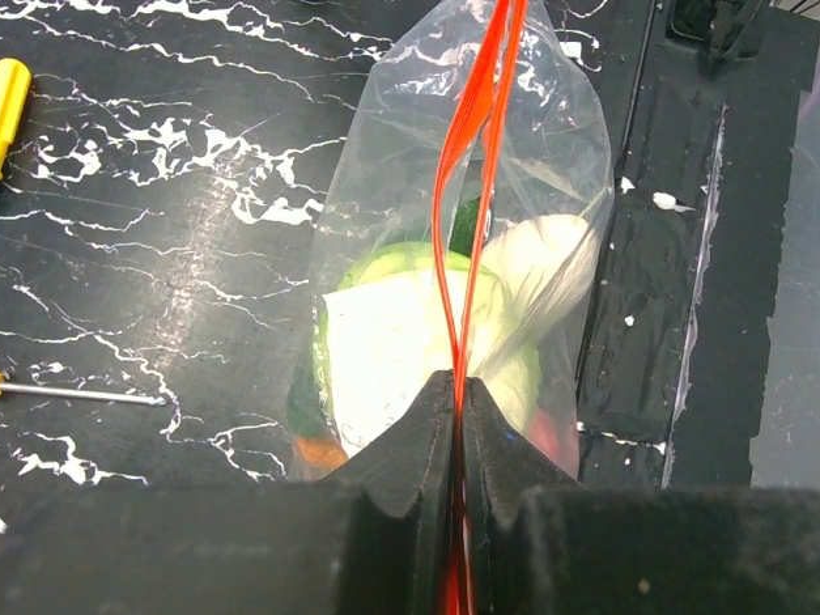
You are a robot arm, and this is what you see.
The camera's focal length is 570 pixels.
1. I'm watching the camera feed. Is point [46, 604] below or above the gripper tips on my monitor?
Below
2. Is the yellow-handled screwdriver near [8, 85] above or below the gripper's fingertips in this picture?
Above
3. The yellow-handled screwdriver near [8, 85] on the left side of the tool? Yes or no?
Yes
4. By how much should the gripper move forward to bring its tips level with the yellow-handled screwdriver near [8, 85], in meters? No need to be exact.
0.26 m
